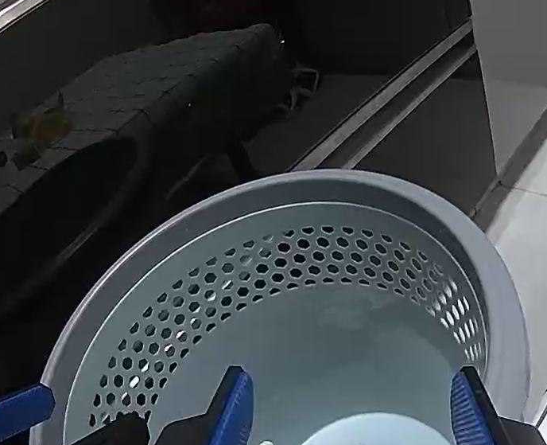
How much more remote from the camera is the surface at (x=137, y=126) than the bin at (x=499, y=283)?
About 0.168 metres.
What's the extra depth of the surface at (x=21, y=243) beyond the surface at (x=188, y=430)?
About 0.231 metres.
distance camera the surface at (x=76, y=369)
About 0.280 metres.
